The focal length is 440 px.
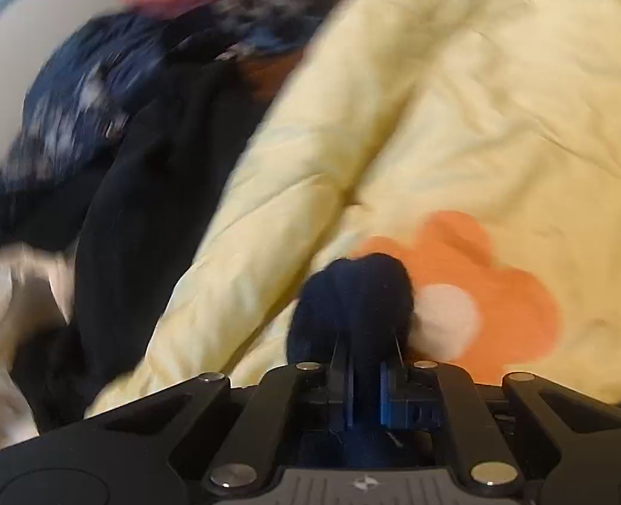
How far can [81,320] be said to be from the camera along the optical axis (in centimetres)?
25.4

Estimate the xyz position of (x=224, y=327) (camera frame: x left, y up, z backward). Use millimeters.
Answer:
(43, -37, -215)

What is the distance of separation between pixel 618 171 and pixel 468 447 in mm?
160

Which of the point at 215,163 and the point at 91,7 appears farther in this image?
the point at 91,7

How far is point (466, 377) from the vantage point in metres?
0.093

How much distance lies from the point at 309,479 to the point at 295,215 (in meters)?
0.170

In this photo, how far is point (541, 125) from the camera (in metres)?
0.192

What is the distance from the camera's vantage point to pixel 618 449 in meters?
0.056

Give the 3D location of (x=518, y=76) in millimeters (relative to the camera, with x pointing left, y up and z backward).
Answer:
(-113, 98, -214)

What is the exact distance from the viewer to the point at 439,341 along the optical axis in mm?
166

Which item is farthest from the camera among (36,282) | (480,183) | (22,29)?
(22,29)

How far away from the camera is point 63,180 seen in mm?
422

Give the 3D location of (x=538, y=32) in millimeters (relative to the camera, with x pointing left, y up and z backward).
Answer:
(-136, 135, -223)

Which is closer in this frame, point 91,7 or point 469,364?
point 469,364

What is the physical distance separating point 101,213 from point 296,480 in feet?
0.813

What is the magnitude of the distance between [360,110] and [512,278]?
0.411 feet

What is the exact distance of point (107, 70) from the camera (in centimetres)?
45.5

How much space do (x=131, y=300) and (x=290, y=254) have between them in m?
0.100

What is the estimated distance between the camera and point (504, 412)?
0.273ft

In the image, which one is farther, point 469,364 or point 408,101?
point 408,101

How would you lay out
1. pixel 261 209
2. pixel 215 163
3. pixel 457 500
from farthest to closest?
pixel 215 163 > pixel 261 209 > pixel 457 500

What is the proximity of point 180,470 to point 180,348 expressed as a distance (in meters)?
0.152

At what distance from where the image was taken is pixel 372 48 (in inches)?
9.44
